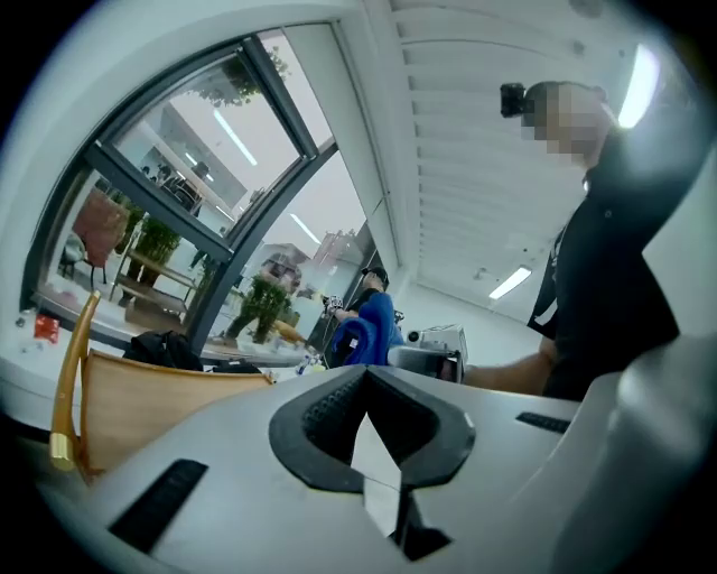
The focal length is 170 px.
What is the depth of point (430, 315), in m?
3.47
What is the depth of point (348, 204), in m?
1.54
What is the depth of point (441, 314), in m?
3.45
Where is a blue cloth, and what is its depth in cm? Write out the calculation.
Pixel: (374, 330)
Edges: (354, 317), (387, 353)
Span in the image = √((387 − 354)² + (353 − 317)²) = 49 px
Real span ≈ 4.6 cm
Depth = focal length × real span ÷ span in the image = 170 × 4.6 ÷ 49 = 16.0 cm
